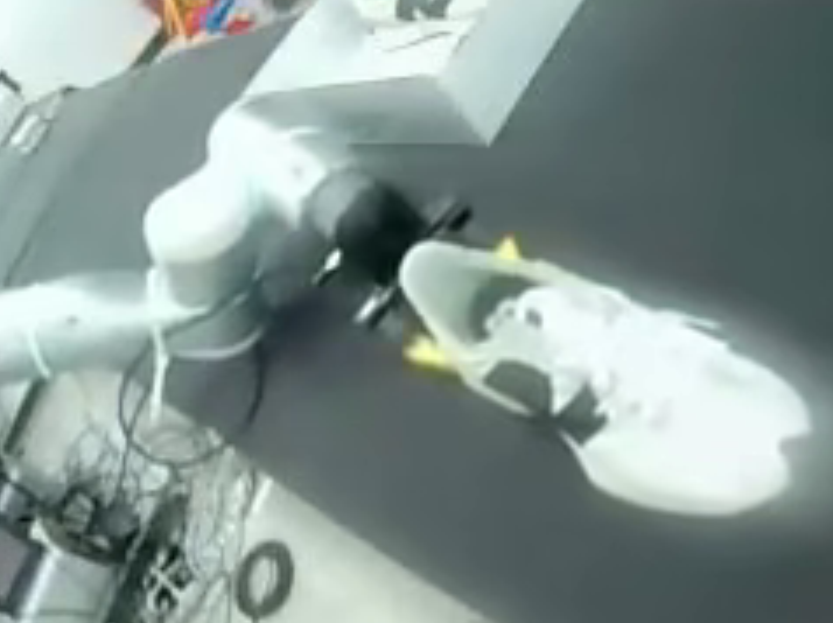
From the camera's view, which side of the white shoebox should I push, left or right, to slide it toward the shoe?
Left.
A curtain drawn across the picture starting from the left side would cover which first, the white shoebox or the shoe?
The white shoebox.
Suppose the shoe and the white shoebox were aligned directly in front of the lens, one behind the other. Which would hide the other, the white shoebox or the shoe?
The shoe.
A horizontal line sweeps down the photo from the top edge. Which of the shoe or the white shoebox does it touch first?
The white shoebox.
